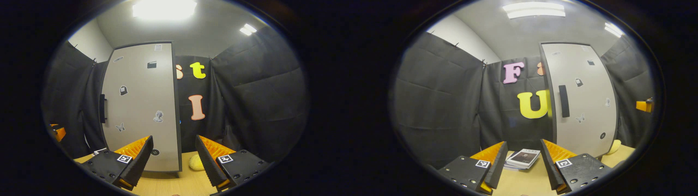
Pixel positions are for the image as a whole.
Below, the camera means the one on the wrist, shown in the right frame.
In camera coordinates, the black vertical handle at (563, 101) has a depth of 335 millimeters.
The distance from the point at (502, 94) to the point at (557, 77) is 880 millimeters.
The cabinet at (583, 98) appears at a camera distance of 319 millimeters.
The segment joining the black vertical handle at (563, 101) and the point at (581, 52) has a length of 384 millimeters.
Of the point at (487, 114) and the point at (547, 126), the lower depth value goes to the point at (547, 126).
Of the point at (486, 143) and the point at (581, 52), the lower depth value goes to the point at (581, 52).
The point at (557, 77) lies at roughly 376 millimeters from the camera.
